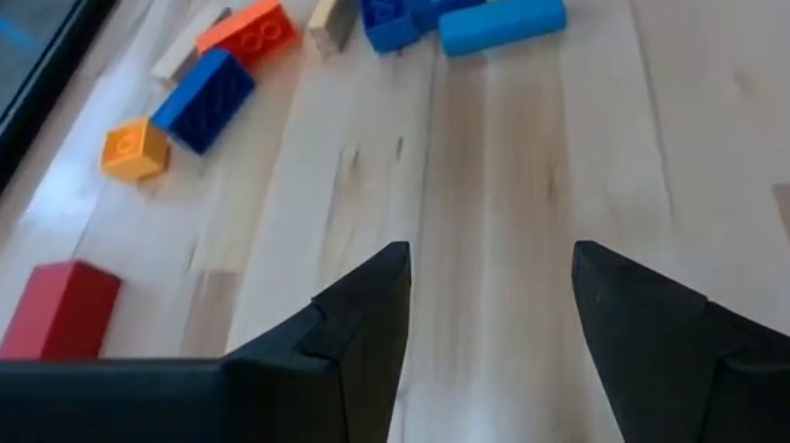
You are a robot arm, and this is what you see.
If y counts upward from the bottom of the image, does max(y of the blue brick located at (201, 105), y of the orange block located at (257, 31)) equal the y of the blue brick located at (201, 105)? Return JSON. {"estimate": "no"}
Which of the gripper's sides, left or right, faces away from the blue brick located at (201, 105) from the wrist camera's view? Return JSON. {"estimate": "right"}
